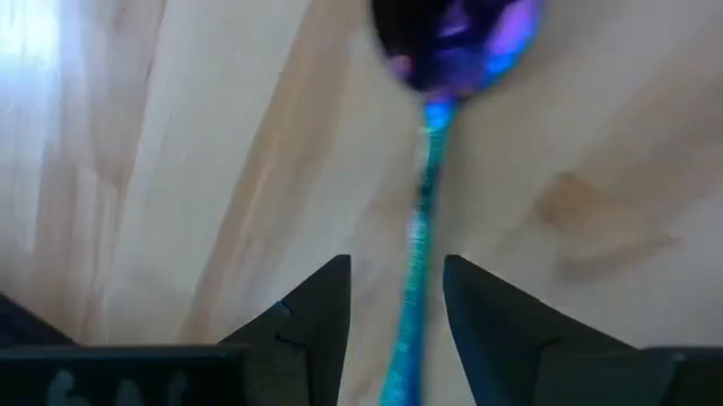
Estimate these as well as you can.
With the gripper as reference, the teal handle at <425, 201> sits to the right.
